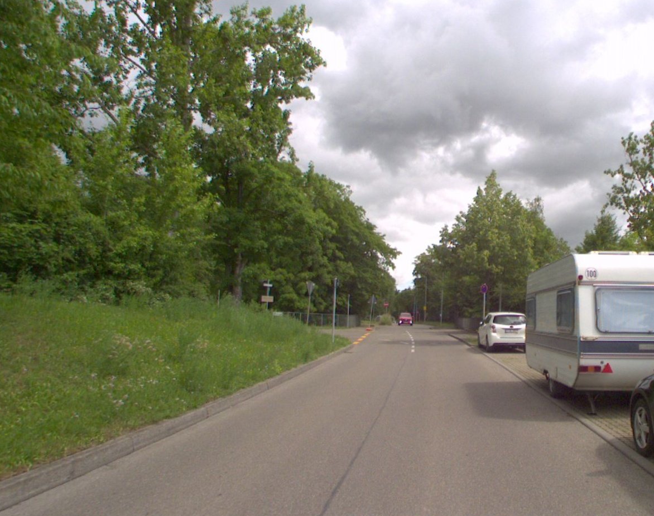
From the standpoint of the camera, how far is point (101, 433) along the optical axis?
21.5ft

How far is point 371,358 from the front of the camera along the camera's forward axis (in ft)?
61.4

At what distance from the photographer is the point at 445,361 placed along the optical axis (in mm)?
17581

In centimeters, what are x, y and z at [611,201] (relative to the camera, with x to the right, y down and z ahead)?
(2560, -526, 4495)

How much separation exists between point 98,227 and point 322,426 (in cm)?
1200

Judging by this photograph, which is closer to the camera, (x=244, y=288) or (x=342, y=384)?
(x=342, y=384)

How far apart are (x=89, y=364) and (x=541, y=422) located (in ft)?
22.9

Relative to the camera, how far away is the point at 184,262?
21184 millimetres

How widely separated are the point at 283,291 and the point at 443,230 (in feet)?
60.3

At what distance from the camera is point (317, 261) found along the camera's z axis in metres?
44.3

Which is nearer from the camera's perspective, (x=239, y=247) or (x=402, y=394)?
(x=402, y=394)

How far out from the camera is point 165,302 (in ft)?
57.7

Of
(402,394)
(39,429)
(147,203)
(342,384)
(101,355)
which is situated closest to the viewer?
(39,429)

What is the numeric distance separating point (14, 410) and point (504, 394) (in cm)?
737

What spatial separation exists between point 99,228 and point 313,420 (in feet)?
38.1

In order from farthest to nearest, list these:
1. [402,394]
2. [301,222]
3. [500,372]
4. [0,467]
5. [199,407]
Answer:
[301,222] > [500,372] > [402,394] > [199,407] > [0,467]

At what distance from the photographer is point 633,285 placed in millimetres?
7137

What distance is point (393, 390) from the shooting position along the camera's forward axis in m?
11.0

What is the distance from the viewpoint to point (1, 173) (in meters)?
7.32

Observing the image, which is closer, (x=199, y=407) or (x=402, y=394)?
(x=199, y=407)

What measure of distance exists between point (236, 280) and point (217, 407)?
19.6 meters

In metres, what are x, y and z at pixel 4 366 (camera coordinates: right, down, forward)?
(-4.00, 1.44, 8.05)

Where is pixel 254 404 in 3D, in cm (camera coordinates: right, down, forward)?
(-116, 253, 972)
